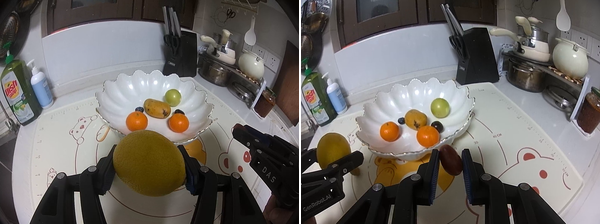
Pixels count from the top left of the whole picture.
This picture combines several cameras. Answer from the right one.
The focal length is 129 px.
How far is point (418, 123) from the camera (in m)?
0.273
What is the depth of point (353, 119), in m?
0.362
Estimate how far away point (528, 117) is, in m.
0.330
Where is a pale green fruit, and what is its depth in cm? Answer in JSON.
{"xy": [440, 107], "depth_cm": 30.8}
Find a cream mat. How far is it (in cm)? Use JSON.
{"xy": [521, 134], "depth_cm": 28.3}
